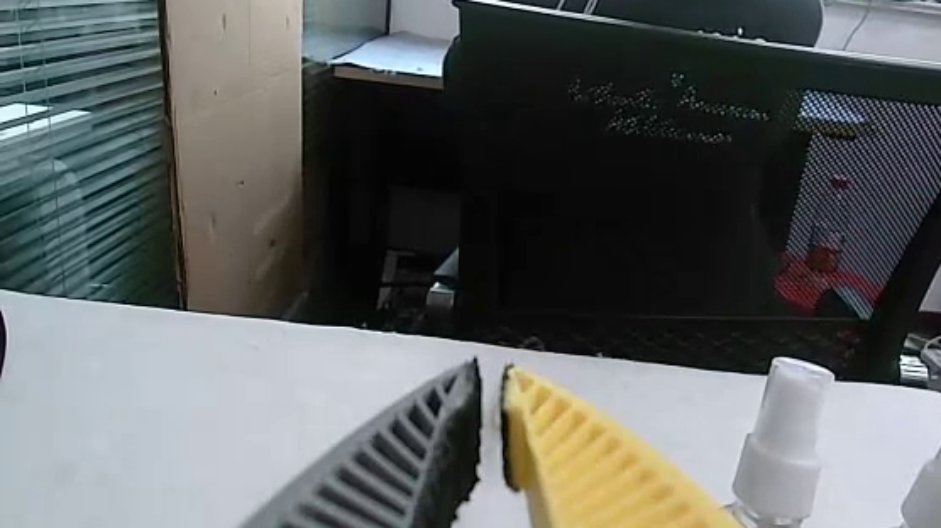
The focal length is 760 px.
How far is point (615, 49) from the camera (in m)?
0.610
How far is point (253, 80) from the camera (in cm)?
120.4
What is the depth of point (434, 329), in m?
0.796
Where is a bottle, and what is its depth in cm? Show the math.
Location: (775, 478)
Edges: (736, 469), (819, 474)
Apparent span = sqrt((819 - 736)^2 + (474 - 469)^2) = 83 px
True span ≈ 2.3 cm
Distance from the camera = focal length * true span / apparent span = 760 * 2.3 / 83 = 21.1 cm
